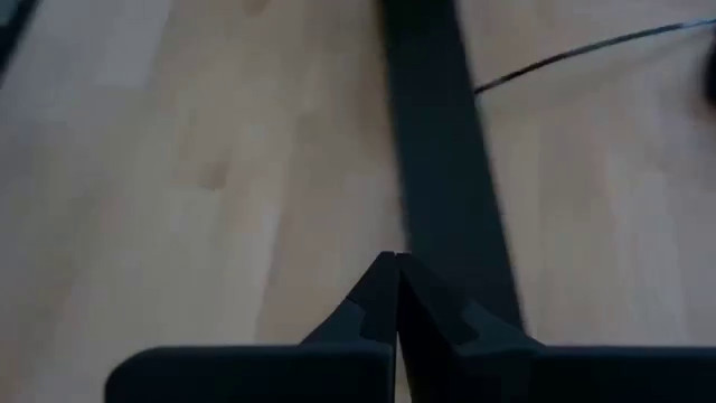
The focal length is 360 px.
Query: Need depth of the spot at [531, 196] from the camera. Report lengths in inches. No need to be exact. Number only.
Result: 10
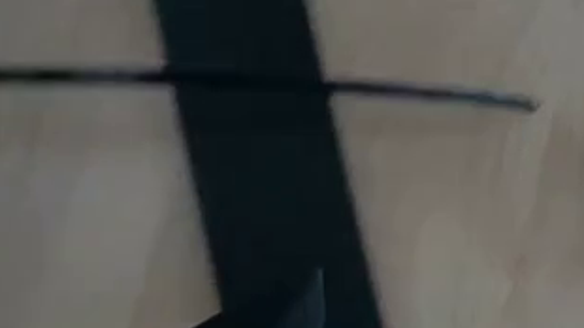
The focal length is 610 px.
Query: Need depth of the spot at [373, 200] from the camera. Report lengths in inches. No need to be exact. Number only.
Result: 9
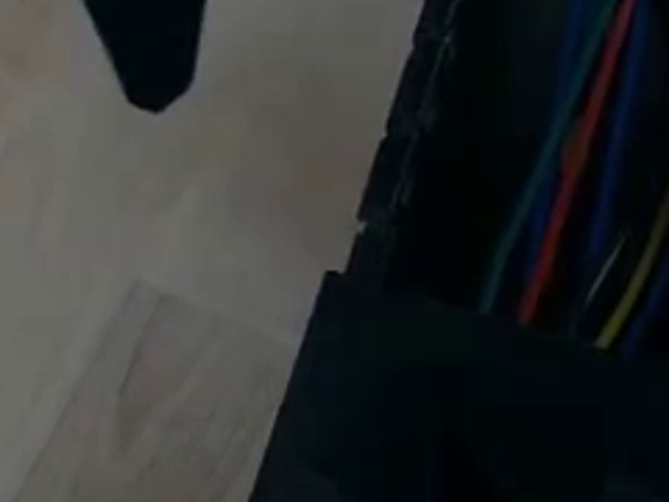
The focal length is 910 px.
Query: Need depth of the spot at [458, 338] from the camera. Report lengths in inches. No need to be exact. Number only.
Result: 5
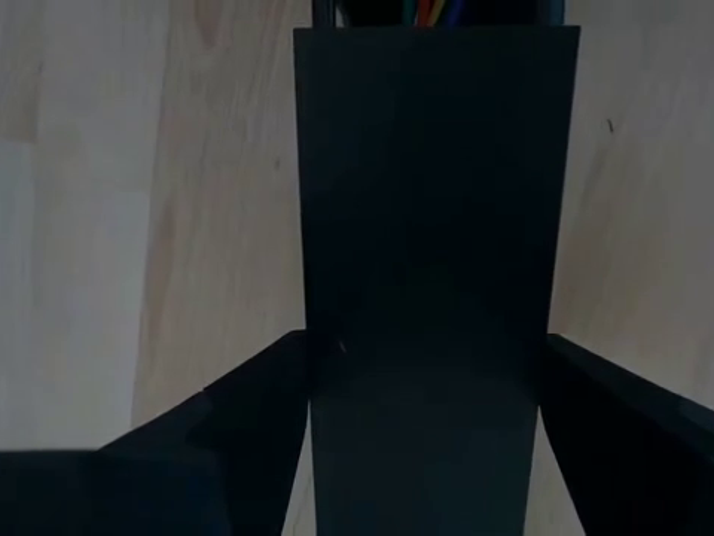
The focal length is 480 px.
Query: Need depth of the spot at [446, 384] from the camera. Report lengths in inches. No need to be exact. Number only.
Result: 4
